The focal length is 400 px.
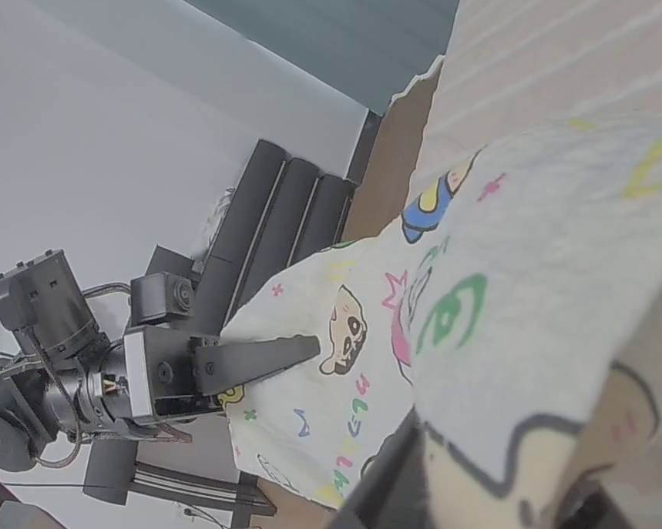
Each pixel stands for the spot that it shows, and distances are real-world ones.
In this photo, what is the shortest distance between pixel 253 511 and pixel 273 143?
1.686 meters

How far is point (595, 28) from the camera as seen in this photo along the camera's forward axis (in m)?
0.285

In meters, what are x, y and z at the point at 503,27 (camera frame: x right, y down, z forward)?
(0.229, -0.332, 0.458)

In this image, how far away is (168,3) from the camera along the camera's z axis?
1.734 metres

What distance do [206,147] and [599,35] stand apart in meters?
1.814

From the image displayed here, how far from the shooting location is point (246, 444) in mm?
242

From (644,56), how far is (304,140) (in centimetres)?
188.0

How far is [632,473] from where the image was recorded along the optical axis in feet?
0.539

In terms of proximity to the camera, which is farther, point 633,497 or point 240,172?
point 240,172

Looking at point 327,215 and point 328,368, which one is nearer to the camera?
point 328,368

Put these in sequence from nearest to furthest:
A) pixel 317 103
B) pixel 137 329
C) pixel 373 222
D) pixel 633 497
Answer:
pixel 633 497, pixel 137 329, pixel 373 222, pixel 317 103

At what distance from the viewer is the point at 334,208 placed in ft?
6.551

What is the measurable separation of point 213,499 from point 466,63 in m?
1.974

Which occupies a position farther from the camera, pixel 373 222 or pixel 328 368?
pixel 373 222

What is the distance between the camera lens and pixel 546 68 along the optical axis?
345 millimetres

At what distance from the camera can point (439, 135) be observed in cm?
52.7

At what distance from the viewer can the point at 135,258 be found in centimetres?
178.4

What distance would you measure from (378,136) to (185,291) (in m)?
2.050

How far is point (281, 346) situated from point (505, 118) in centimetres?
33.5

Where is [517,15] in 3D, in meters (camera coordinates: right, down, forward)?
(0.240, -0.339, 0.433)

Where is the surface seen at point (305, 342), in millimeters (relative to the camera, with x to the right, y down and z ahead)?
(-15, 43, 230)

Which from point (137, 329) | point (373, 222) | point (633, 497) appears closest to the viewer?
point (633, 497)

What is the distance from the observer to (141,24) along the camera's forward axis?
1688 millimetres
